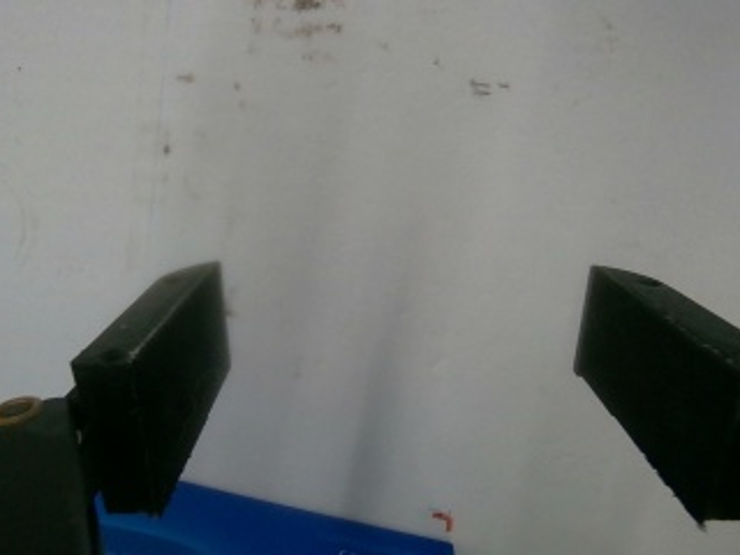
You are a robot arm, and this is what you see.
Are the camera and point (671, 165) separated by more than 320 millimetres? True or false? False.
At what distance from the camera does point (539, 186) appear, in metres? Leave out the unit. 0.208
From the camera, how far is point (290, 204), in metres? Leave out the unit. 0.216
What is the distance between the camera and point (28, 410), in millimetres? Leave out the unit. 63
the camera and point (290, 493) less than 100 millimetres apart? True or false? False.
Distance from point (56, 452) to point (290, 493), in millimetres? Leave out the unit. 189
